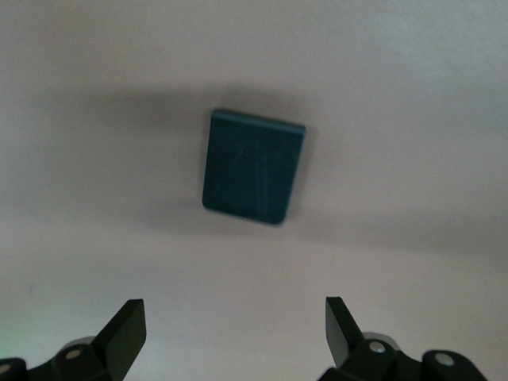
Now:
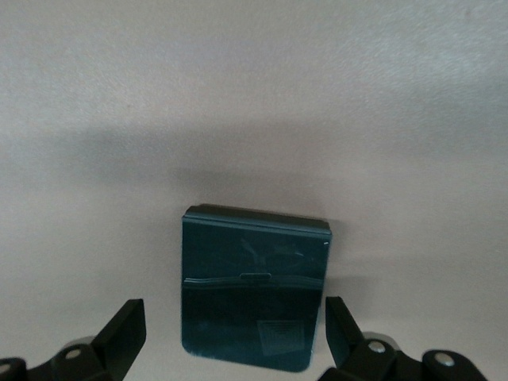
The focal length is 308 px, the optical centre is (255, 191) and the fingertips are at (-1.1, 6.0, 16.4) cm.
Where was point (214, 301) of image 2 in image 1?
[227, 171]
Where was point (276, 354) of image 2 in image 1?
[264, 209]
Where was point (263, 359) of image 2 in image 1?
[256, 213]
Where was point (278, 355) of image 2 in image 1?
[265, 211]
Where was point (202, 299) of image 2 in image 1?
[219, 170]
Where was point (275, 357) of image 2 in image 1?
[263, 212]
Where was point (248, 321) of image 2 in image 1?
[247, 186]
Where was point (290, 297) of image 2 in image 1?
[275, 171]
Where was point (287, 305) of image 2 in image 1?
[273, 176]
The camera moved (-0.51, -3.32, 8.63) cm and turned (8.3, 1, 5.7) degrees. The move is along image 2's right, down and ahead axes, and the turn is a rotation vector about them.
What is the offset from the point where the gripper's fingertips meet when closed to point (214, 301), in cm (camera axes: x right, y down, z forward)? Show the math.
In image 1: (227, 171)
Lens distortion: small
Without the rotation = (227, 171) rotated by (-8.3, -1, -5.7) degrees = (222, 219)
Parallax in y = 219 − 301 = -82 px
Pixels from centre = 219 − 191 = 28 px
Depth = (focal length × move down − pixels from centre × move ahead) / parallax = (308 × (-3.32) − 28 × 8.63) / (-82) = (-1022.56 − 241.64) / (-82) = -1264.2 / (-82) = 15.4 cm
Right of the camera = (x − centre x) × depth / focal length = (214 − 255) × 15.4 / 308 = -2.0 cm
Down from the camera = (y − centre y) × depth / focal length = (301 − 191) × 15.4 / 308 = 5.5 cm
From the fingertips = (right, down, depth) − fingertips = (-2.0, 5.5, 15.4) − (-1.1, 6.0, 16.4) = (-0.9, -0.5, -1.0) cm
Between the fingers? yes
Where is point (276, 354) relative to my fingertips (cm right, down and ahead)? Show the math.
In image 1: (264, 209)
Lens distortion: small
Without the rotation = (264, 209) rotated by (-8.3, -1, -5.7) degrees = (263, 254)
Parallax in y = 254 − 354 = -100 px
Pixels from centre = 254 − 191 = 63 px
Depth = (focal length × move down − pixels from centre × move ahead) / parallax = (308 × (-3.32) − 63 × 8.63) / (-100) = (-1022.56 − 543.69) / (-100) = -1566.25 / (-100) = 15.7 cm
Right of the camera = (x − centre x) × depth / focal length = (276 − 255) × 15.7 / 308 = 1.1 cm
Down from the camera = (y − centre y) × depth / focal length = (354 − 191) × 15.7 / 308 = 8.3 cm
From the fingertips = (right, down, depth) − fingertips = (1.1, 8.3, 15.7) − (-1.1, 6.0, 16.4) = (2.2, 2.3, -0.7) cm
Between the fingers? no
